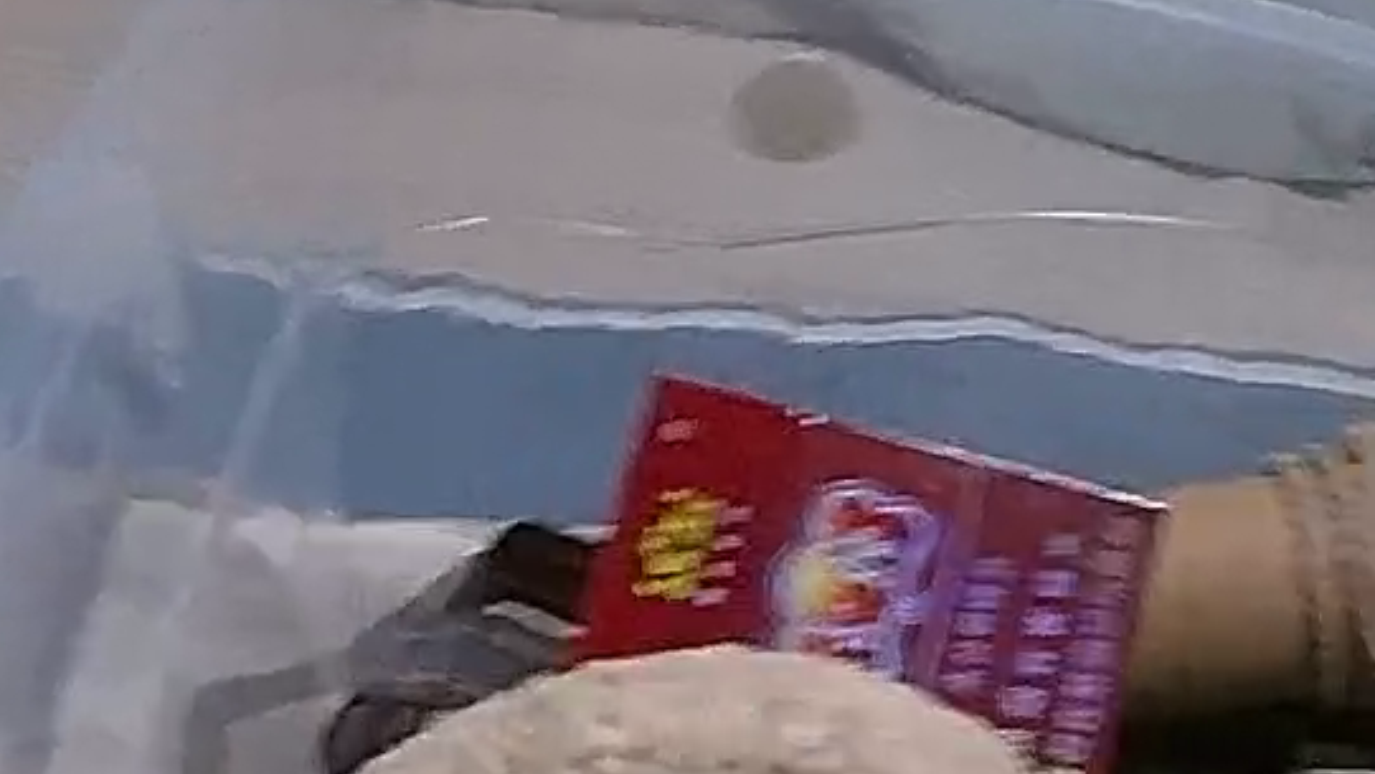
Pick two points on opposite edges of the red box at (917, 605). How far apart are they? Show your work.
True span ≈ 8.5 cm
Opposite edges: (612, 524), (1125, 661)
Span in the image = √((1125 - 612)² + (661 - 524)²) = 531 px
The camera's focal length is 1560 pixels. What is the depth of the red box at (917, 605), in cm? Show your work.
Distance = focal length × true span / span in the image = 1560 × 8.5 / 531 = 25.0 cm
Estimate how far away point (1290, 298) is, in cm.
26.1
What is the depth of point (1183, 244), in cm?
25.5
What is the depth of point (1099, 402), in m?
0.272
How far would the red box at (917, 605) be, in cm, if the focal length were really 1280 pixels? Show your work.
Distance = focal length × true span / span in the image = 1280 × 8.5 / 531 = 20.5 cm
